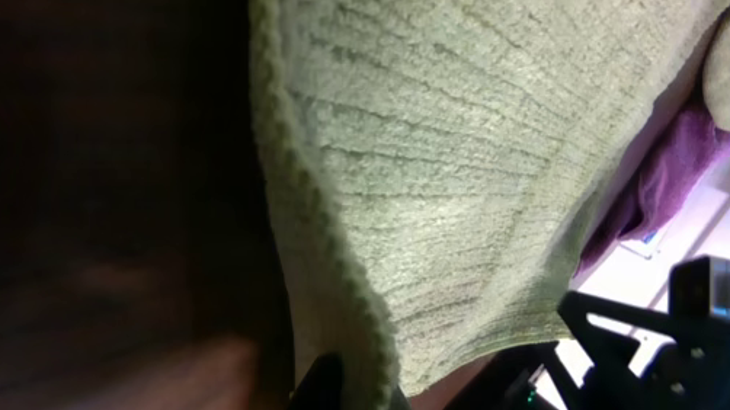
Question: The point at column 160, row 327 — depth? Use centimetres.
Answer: 7.3 centimetres

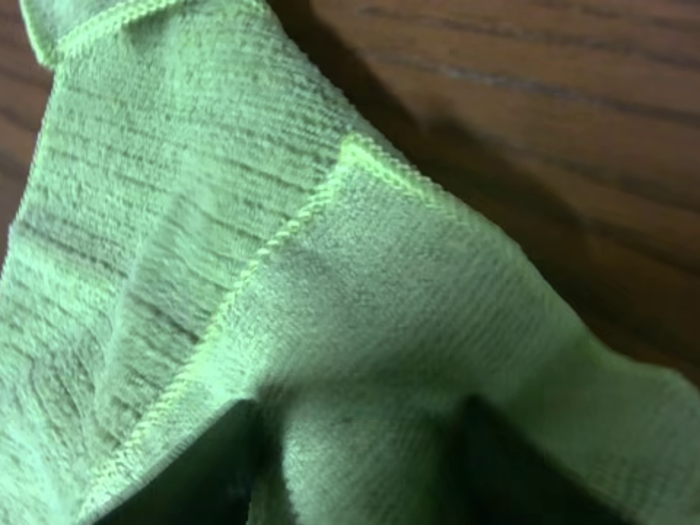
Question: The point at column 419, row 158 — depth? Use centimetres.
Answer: 12.1 centimetres

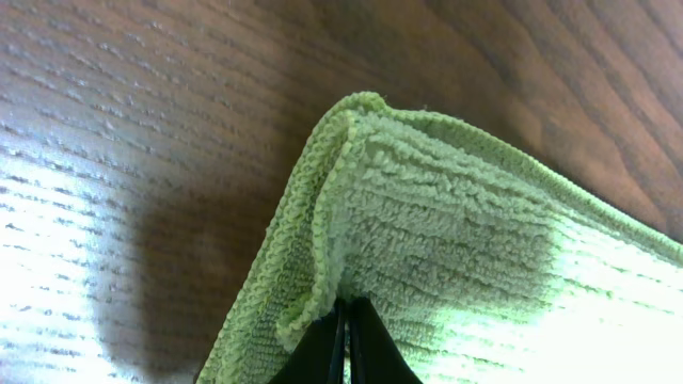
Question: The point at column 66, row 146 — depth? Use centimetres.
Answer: 6.8 centimetres

